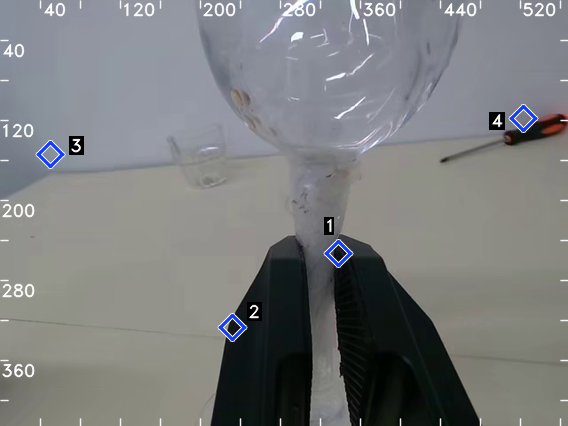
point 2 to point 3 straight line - 870 mm
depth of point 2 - 65 mm
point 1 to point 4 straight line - 500 mm
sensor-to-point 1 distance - 82 mm
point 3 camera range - 763 mm
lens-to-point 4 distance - 454 mm
